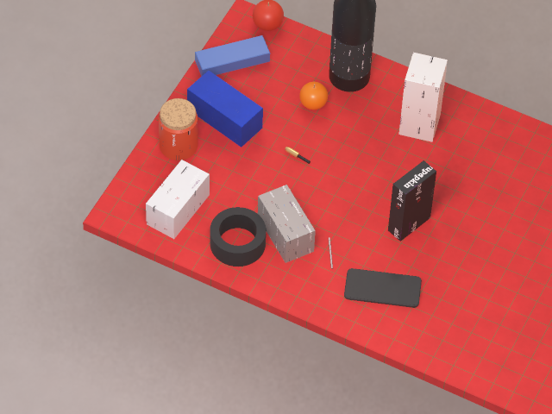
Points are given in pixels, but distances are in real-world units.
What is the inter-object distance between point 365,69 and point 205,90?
0.342 meters

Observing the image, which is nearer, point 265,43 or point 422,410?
point 265,43

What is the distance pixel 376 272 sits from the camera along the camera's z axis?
463.1cm

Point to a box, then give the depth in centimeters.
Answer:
(411,200), 459.1 centimeters

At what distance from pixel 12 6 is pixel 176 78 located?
508mm

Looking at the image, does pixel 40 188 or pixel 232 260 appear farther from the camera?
pixel 40 188

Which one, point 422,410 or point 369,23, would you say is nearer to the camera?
point 369,23

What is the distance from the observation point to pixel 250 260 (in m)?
4.633

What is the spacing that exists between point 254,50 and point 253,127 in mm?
208

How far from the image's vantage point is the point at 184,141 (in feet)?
15.535

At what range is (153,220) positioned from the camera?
4.667 meters

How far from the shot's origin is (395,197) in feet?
15.060

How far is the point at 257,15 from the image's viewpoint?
195.19 inches

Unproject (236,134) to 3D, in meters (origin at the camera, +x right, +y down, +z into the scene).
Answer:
(-0.082, -0.150, 4.792)

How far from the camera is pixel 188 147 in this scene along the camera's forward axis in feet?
15.604

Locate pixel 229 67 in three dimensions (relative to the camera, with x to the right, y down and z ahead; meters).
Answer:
(-0.098, -0.297, 4.917)

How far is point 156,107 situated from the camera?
6.029m

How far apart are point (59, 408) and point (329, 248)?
111.3 cm
